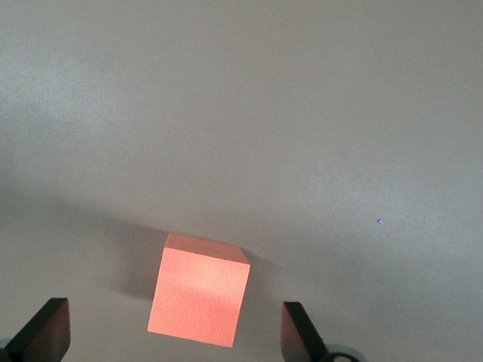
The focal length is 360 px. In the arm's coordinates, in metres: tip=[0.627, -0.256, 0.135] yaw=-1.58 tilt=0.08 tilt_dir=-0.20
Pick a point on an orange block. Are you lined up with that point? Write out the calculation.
Orange block: pixel (198, 288)
Going straight down, the gripper lands at: (182, 274)
Gap right in the picture ~ 0.011 m
Gap up in the picture ~ -0.010 m
Picture right, in the arm's axes = (cos(yaw), sin(yaw)) = (cos(-1.58), sin(-1.58)) = (-0.009, -1.000)
Picture up, in the arm's axes = (-sin(yaw), cos(yaw)) = (1.000, -0.009)
Move = gap right * picture right + gap up * picture up = 0.011 * (-0.009, -1.000) + (-0.010) * (1.000, -0.009) = (-0.010, -0.011) m
Target = tip + move = (0.627, -0.256) + (-0.010, -0.011) = (0.617, -0.267) m
Length of the move = sqrt((-0.010)**2 + (-0.011)**2) = 0.015 m
Lined up (within 0.02 m)? 0.015 < 0.02, so yes
